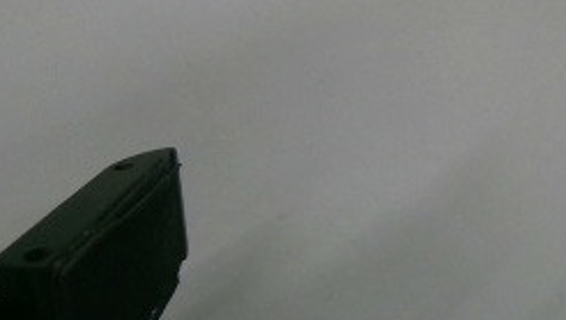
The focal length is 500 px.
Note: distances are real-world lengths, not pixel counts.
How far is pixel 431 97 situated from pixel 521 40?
0.146 ft

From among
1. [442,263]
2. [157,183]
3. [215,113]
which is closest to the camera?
[157,183]

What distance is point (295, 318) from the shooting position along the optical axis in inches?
4.74

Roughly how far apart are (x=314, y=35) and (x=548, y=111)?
3.15 inches

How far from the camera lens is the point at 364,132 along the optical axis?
146 mm

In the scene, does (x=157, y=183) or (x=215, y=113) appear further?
(x=215, y=113)

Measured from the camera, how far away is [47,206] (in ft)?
0.45

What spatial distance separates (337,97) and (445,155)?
0.04 metres

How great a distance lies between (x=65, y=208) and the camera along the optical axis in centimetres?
7.5

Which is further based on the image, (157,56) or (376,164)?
(157,56)

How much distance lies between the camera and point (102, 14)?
0.560ft

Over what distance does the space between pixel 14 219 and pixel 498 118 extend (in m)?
0.14

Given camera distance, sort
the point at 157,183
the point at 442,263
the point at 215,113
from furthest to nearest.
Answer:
the point at 215,113, the point at 442,263, the point at 157,183

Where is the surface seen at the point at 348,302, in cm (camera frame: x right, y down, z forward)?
(1.6, 3.5, 12.2)

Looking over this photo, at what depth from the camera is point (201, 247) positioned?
0.13 meters

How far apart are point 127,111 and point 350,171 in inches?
2.65

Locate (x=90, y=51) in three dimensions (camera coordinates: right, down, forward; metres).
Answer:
(-0.059, -0.034, 0.163)

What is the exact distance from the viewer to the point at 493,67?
157 mm

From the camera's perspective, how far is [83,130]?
14.8 cm

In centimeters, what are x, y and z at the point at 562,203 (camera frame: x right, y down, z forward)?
(7.9, 1.3, 13.2)

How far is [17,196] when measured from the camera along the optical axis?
0.454 ft

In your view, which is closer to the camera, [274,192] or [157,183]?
[157,183]
